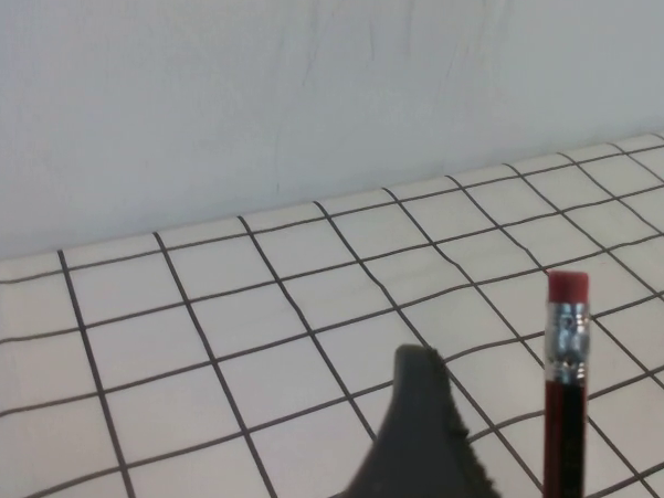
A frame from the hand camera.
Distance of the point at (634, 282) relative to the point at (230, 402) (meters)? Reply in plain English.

The distance of the point at (230, 402) from the point at (634, 282) is about 0.225m.

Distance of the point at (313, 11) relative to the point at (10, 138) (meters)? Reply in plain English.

The distance of the point at (10, 138) from the point at (313, 11) is about 0.139m.

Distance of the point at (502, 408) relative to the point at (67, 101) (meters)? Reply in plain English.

The distance of the point at (67, 101) from the point at (502, 408) is about 0.219m.

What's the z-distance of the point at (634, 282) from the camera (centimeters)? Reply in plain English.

From the viewpoint of this photo, the point at (634, 282) is 35.6cm away.

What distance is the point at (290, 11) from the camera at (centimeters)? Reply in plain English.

The estimated depth of the point at (290, 11) from the camera is 29.5cm.

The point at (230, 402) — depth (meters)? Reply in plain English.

The point at (230, 402) is at a depth of 0.260m.

